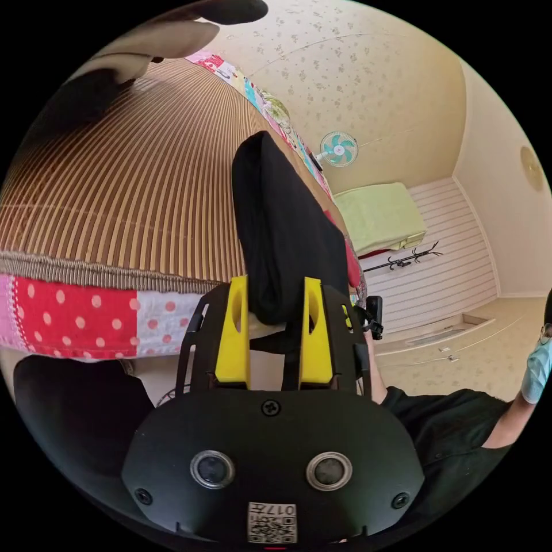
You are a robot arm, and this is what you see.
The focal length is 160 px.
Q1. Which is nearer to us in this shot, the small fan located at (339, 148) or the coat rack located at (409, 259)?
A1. the small fan

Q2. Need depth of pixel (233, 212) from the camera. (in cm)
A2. 19.2 centimetres

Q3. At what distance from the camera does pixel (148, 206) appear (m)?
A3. 0.102 metres

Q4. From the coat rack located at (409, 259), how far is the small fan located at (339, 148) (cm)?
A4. 175.4 centimetres

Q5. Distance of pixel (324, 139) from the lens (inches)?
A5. 44.4 inches

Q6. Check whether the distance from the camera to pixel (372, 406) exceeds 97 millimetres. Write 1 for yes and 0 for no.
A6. 0

